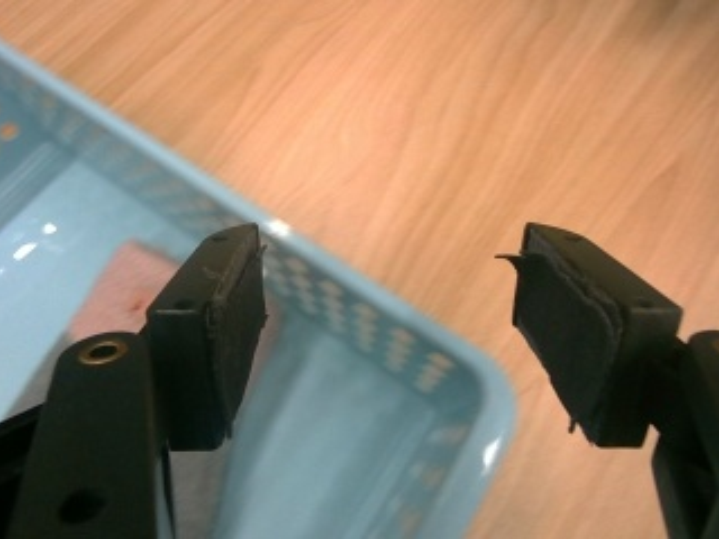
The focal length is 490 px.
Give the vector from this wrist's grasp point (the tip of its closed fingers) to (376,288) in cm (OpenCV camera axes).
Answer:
(0.1, 1.1, 4.9)

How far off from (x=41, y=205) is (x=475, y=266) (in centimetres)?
23.8

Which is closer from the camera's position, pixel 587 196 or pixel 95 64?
pixel 587 196

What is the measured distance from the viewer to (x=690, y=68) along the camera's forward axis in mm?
288

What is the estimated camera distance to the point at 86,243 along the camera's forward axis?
259 mm

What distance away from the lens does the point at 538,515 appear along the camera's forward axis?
8.09 inches

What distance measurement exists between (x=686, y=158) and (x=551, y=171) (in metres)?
0.075

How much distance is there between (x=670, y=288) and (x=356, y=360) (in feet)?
0.522

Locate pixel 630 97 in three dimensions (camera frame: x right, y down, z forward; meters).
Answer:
(0.157, -0.100, 0.281)

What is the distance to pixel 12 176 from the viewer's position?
273 millimetres

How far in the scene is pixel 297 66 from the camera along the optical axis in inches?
11.78

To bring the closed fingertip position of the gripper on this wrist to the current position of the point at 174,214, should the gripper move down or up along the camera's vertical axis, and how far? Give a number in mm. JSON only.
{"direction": "up", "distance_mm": 22}

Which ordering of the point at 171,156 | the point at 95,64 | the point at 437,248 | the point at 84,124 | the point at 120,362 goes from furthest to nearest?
the point at 95,64 → the point at 437,248 → the point at 84,124 → the point at 171,156 → the point at 120,362

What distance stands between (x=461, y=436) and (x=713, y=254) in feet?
0.600

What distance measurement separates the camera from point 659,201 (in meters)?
0.256

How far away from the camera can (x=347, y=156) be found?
274 millimetres

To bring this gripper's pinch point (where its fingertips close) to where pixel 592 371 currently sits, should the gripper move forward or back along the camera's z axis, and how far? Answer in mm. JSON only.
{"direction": "back", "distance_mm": 28}

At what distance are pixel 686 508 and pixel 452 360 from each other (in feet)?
0.288

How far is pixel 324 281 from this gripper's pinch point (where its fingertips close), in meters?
0.064

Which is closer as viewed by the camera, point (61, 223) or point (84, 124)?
point (84, 124)

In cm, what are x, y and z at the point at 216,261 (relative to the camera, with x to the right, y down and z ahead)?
(-2.6, -0.1, 8.8)

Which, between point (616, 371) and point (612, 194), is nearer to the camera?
point (616, 371)

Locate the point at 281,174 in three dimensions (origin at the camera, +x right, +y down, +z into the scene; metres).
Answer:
(-0.043, -0.053, 0.272)

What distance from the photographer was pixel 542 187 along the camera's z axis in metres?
0.262

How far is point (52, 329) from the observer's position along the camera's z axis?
0.243 meters

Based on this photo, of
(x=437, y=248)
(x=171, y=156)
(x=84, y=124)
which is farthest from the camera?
(x=437, y=248)
